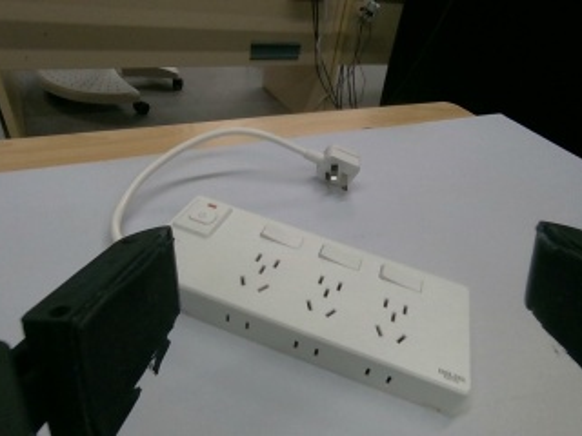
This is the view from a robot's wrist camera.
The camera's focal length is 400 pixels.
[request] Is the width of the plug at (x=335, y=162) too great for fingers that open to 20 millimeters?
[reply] Yes.
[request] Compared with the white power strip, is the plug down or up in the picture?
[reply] up
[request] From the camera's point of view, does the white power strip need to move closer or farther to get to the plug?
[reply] farther
